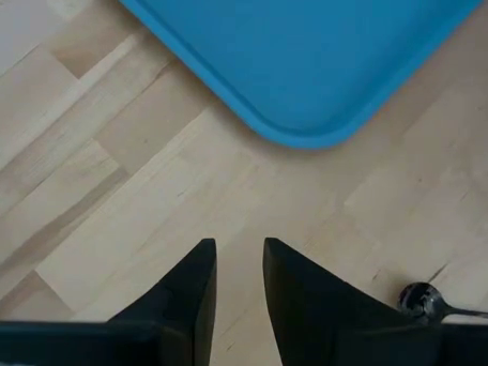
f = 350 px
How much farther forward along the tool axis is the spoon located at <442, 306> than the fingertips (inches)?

Approximately 5.1 inches.

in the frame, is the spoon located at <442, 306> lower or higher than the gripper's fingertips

The spoon located at <442, 306> is lower in the frame.

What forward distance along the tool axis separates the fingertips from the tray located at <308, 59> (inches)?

I'd say 9.2 inches.

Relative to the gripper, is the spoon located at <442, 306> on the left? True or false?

false

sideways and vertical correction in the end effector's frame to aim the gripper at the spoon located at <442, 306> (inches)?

It's 7.0 inches right and 4.7 inches down.

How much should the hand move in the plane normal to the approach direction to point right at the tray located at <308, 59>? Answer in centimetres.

The gripper should go 8.2 centimetres right and 6.5 centimetres up.

